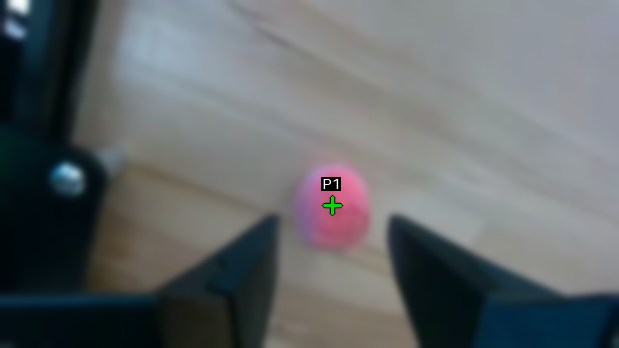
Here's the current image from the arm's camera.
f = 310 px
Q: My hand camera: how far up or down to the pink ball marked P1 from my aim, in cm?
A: Up 1.0 cm
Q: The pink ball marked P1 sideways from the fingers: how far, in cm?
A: Left 0.3 cm
